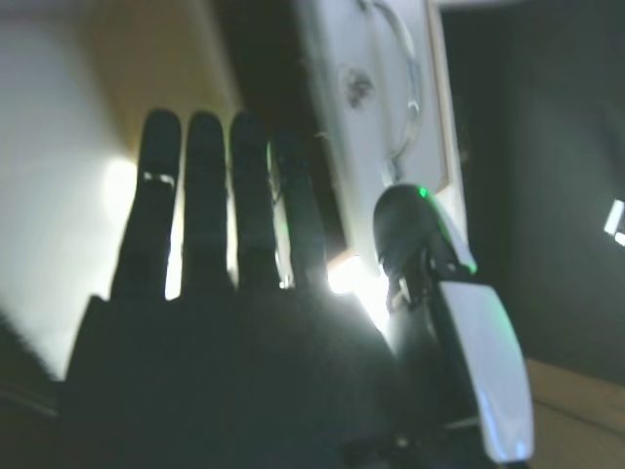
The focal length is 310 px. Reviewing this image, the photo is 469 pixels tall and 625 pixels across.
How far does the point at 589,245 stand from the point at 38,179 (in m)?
0.986

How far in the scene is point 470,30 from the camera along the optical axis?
24.63 inches

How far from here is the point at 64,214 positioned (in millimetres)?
280

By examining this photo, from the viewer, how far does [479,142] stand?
0.739 meters

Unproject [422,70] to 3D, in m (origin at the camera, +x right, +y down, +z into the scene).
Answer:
(0.122, -0.204, 0.342)

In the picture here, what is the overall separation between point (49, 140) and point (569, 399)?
3.111 metres

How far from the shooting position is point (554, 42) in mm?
554

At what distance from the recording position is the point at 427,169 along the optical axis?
372 millimetres

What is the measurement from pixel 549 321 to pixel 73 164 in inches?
44.10

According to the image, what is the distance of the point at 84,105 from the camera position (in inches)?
11.02

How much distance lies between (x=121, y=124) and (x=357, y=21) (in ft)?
0.797

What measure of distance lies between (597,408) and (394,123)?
114.13 inches

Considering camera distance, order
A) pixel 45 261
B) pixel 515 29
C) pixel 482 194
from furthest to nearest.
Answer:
pixel 482 194 → pixel 515 29 → pixel 45 261

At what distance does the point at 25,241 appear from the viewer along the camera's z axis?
0.862ft

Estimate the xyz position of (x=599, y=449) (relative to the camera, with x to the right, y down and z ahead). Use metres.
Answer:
(1.869, 1.298, 1.894)

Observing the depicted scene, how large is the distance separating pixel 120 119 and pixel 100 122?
0.018 meters

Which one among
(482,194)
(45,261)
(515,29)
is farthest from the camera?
(482,194)

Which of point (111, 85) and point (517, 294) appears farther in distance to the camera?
point (517, 294)

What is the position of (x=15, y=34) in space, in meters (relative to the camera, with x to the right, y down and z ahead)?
(-0.255, -0.185, 0.243)

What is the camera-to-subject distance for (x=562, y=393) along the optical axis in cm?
223.7

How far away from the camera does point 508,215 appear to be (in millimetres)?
794

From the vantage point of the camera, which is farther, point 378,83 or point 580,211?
point 580,211
